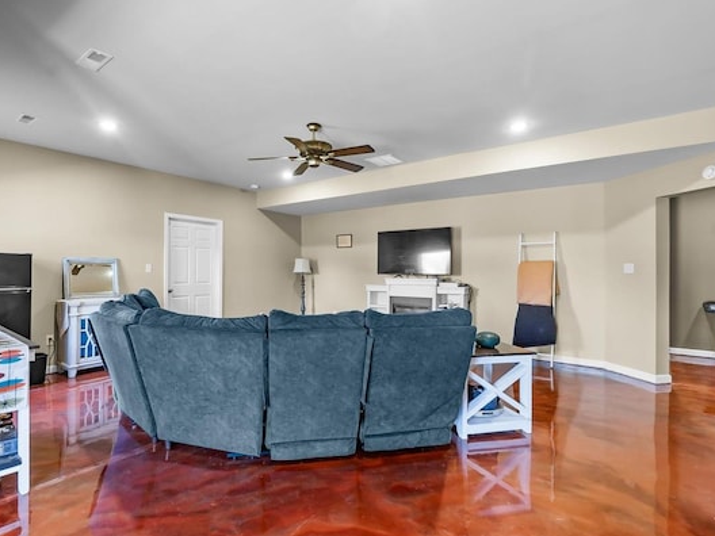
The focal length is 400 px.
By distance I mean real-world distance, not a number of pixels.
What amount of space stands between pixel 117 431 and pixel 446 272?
14.4ft

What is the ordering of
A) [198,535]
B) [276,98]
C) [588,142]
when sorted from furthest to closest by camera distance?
[588,142], [276,98], [198,535]

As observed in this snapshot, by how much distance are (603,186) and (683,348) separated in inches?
113

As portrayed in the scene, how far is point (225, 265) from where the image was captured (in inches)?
246

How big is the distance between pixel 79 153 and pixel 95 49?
2.65 m

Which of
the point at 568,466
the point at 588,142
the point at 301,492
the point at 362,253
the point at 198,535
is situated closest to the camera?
the point at 198,535

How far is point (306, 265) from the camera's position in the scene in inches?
282

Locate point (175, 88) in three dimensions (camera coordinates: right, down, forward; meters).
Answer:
(-1.39, -1.36, 2.99)

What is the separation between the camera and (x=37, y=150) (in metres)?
4.27

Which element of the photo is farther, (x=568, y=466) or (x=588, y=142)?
(x=588, y=142)

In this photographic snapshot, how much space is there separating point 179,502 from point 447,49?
298 centimetres

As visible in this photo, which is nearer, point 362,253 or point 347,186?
point 347,186

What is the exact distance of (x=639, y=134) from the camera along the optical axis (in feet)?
12.2

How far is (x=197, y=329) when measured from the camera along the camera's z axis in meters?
2.28

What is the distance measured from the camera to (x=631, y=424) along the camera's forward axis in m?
3.15

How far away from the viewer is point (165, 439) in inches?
98.9

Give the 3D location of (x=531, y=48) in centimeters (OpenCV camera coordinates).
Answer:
(107, -136, 253)

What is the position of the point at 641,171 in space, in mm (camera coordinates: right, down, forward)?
(3025, -1034, 4428)

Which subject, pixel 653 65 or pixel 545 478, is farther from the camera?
pixel 653 65

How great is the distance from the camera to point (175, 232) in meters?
5.64

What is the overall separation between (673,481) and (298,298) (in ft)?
19.4

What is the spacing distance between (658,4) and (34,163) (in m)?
5.52

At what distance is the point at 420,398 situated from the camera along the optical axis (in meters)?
2.50
